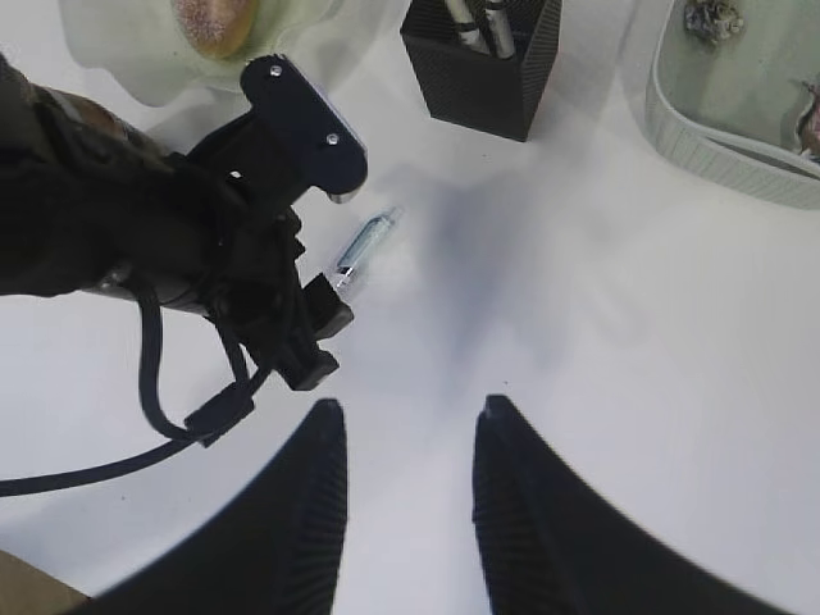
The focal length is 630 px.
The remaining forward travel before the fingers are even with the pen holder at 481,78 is 280mm.
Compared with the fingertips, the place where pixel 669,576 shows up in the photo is lower.
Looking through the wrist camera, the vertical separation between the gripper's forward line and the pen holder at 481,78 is 30mm up.
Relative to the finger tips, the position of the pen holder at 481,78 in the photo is higher.
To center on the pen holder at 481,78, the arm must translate right.
